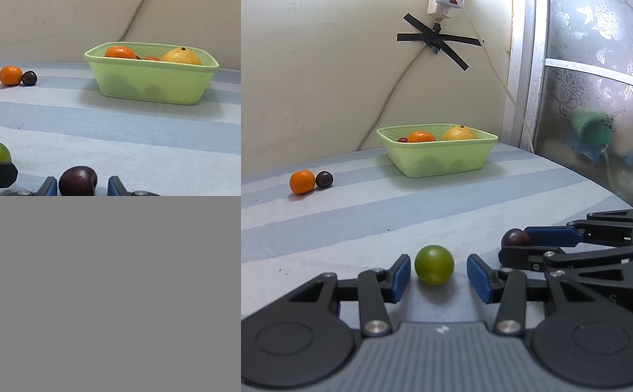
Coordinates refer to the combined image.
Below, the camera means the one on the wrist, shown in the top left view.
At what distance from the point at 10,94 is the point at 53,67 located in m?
0.154

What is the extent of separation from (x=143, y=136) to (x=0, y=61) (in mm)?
458

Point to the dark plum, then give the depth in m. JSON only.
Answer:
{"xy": [78, 184], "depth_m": 0.136}

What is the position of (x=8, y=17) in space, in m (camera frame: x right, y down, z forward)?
(-0.246, -0.188, 0.498)

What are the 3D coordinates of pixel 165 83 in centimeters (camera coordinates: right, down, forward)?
(5.2, -1.7, 28.3)

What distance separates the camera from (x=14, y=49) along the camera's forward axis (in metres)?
0.525

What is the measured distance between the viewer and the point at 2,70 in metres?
0.344

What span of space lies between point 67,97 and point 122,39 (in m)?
0.233

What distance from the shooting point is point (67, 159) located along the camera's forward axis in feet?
0.622

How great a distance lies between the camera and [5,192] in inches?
5.80

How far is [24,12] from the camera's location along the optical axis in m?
0.491

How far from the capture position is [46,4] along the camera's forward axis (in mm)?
481

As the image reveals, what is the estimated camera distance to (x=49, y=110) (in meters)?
0.270

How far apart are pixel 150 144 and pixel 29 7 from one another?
1.392ft

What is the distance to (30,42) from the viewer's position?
0.517 m

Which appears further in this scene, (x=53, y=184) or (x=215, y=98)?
(x=215, y=98)

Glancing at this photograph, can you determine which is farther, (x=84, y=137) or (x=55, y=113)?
(x=55, y=113)

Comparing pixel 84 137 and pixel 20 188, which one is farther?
pixel 84 137
